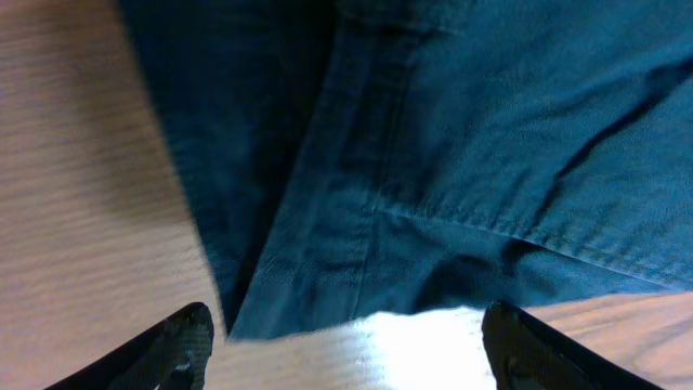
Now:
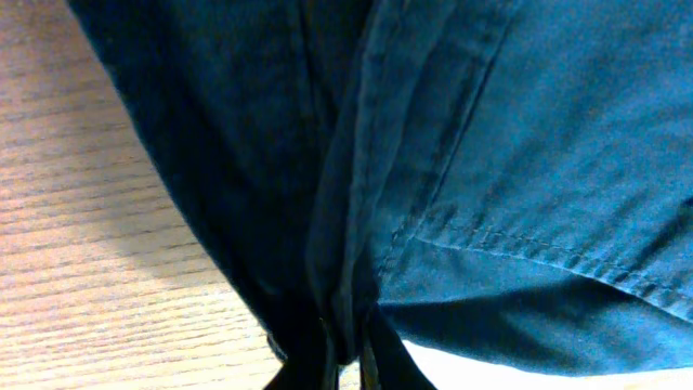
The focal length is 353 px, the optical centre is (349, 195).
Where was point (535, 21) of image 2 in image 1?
[417, 79]
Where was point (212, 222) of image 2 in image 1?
[213, 229]
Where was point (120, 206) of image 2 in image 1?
[149, 222]
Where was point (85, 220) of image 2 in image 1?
[123, 234]
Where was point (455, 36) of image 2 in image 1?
[367, 92]
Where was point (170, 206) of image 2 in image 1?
[183, 220]
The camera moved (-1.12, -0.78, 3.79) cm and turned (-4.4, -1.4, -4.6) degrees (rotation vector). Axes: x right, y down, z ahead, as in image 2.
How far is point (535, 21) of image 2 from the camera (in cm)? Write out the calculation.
In image 1: (417, 79)
Lens distortion: small
Corrected for the turn = (417, 79) rotated by (4.4, 1.4, 4.6) degrees = (439, 54)
Shift in x = 439 - 535 = -96 px
Pixels from centre = 439 - 349 = 90 px
Depth = (focal length * move right - pixels from centre * move ahead) / shift = (353 * (-1.12) - 90 * 3.79) / (-96) = (-395.36 - 341.1) / (-96) = -736.46 / (-96) = 7.7 cm
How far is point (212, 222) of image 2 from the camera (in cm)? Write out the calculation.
In image 1: (213, 229)
Lens distortion: small
Corrected for the turn = (213, 229) rotated by (4.4, 1.4, 4.6) degrees = (222, 191)
Shift in y = 191 - 222 = -31 px
Pixels from centre = 191 - 195 = -4 px
Depth = (focal length * move down - pixels from centre * move ahead) / shift = (353 * (-0.78) - (-4) * 3.79) / (-31) = (-275.34 - (-15.16)) / (-31) = -260.18 / (-31) = 8.4 cm
